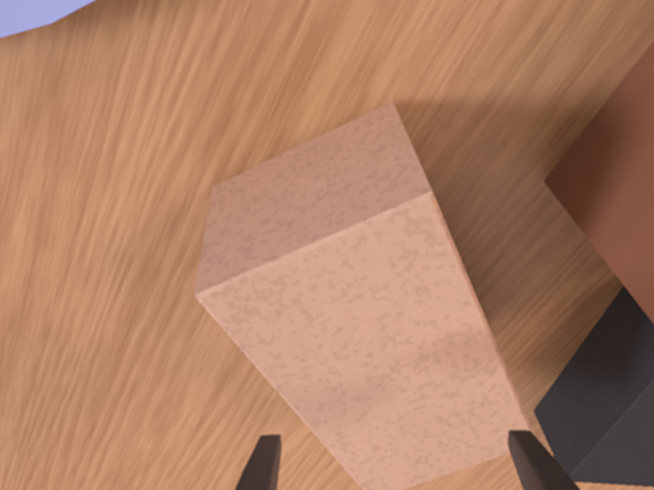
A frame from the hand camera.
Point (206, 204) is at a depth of 15.9 cm.
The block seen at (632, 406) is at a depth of 17.7 cm.
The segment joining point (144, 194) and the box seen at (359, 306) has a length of 7.2 cm.
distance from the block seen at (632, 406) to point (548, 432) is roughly 4.6 cm
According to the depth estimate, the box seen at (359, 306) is 12.3 cm from the camera.
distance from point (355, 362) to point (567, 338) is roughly 10.9 cm
